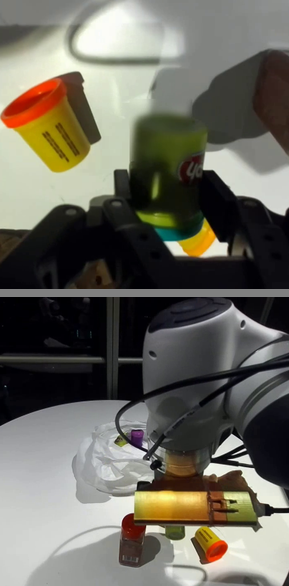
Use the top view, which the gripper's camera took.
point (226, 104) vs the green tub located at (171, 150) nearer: The green tub located at (171, 150)
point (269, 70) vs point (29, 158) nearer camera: Point (269, 70)
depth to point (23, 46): 21.6 cm
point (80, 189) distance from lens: 27.4 cm
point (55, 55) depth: 21.8 cm
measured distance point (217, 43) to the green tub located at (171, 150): 10.0 cm
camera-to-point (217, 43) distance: 21.2 cm
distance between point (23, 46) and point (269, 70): 16.8 cm
